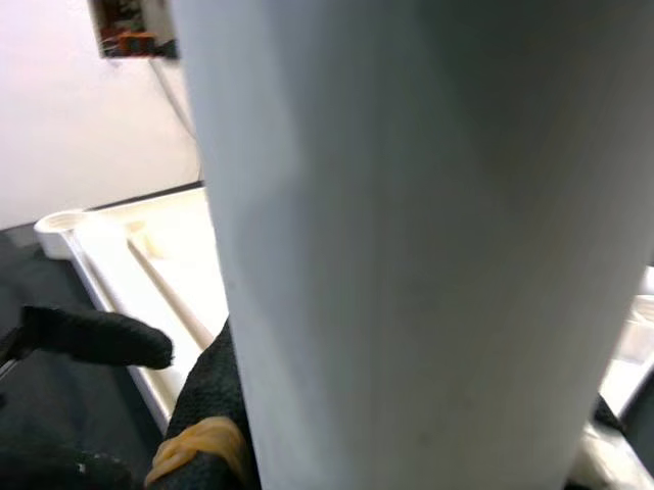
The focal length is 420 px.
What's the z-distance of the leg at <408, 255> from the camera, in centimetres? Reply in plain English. Measured from the camera, the leg at <408, 255> is 4.5 centimetres away.
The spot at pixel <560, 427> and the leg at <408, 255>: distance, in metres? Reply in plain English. The distance of the spot at pixel <560, 427> from the leg at <408, 255> is about 0.040 metres.
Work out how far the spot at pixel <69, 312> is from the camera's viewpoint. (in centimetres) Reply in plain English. The z-distance from the camera to the spot at pixel <69, 312> is 19.4 centimetres.
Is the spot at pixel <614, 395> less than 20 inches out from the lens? Yes.
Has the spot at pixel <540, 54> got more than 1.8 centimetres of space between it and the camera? Yes.
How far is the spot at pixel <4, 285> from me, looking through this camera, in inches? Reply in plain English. Along the camera's viewing axis, the spot at pixel <4, 285> is 13.4 inches out.
